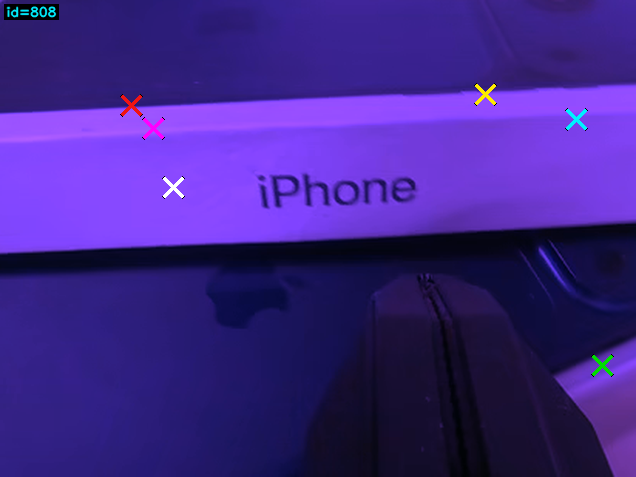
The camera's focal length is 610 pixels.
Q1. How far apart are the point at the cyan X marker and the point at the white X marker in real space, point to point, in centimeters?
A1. about 7.5cm

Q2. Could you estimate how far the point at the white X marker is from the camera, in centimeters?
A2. about 11.5cm

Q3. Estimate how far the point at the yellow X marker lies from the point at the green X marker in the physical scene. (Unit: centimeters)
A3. about 5.7cm

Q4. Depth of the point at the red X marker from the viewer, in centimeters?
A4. about 11.5cm

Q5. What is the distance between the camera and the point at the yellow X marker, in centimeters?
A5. about 11.2cm

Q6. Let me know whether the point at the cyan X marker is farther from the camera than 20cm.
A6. nope

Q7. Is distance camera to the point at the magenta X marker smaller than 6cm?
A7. nope

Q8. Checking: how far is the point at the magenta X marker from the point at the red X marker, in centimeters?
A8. about 0.9cm

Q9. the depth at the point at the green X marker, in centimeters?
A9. about 11.3cm

